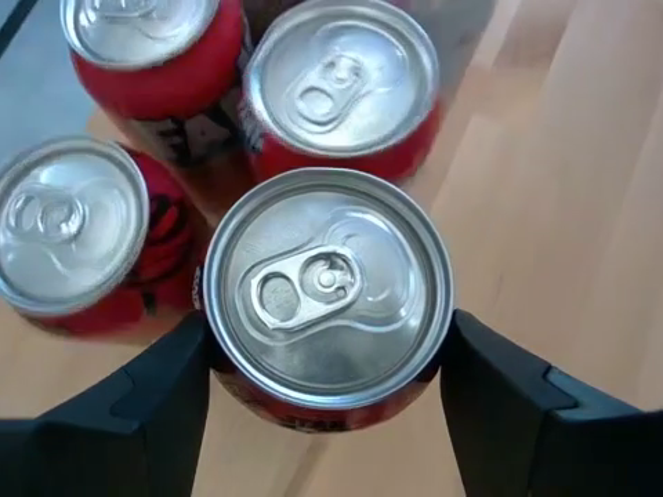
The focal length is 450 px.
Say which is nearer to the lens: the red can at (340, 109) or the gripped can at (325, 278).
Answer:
the gripped can
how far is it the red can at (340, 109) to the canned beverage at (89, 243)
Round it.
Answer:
3 inches
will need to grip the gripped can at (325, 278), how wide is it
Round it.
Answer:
2 inches
